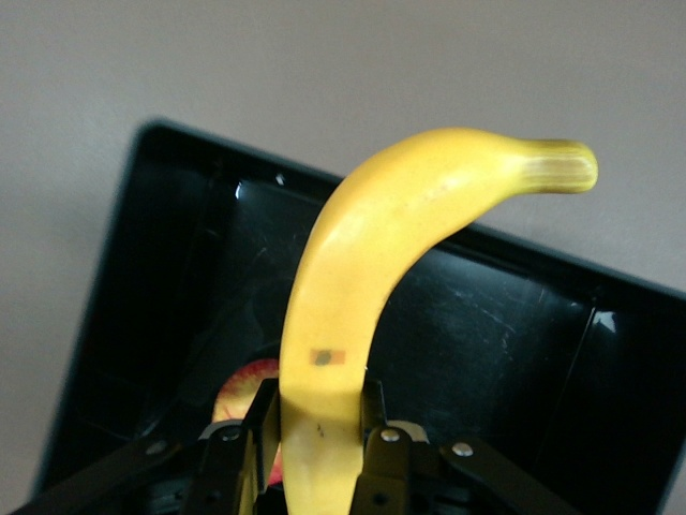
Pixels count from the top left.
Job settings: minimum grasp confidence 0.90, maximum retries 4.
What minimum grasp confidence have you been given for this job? The minimum grasp confidence is 0.90.
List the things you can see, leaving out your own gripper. Banana, apple, black tray, greyish surface
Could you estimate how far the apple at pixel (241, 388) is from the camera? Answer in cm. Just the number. 25.9
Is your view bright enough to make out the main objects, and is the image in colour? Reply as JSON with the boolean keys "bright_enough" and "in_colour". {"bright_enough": true, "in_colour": true}
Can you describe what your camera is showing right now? My black gripper is holding a yellow banana over a black tray with a red and yellow apple in it, on a plain greyish surface.
